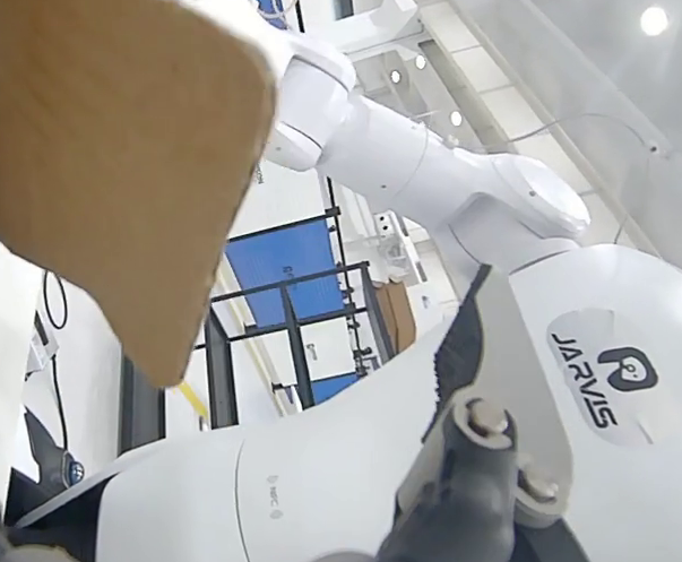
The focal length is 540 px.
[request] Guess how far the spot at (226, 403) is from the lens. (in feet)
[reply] 6.8 ft
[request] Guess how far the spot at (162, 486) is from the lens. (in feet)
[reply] 1.8 ft
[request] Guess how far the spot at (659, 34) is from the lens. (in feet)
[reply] 13.8 ft
